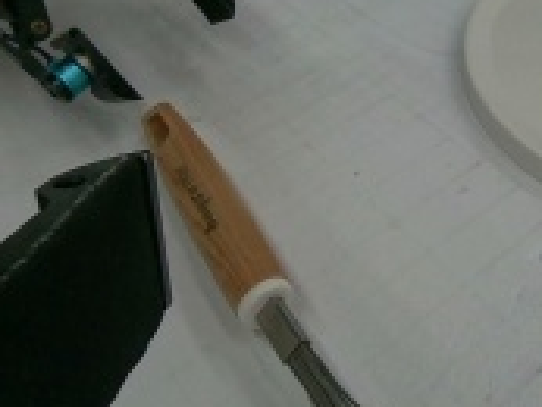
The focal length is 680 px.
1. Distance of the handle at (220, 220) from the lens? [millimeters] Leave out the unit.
240
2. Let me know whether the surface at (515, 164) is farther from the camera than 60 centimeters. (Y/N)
N.
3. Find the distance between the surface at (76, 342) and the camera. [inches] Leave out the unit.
3.1
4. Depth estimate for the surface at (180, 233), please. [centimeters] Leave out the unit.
27.0
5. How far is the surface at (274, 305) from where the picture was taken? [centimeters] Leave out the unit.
22.2
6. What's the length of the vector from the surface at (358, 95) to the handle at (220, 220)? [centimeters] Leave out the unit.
10.5
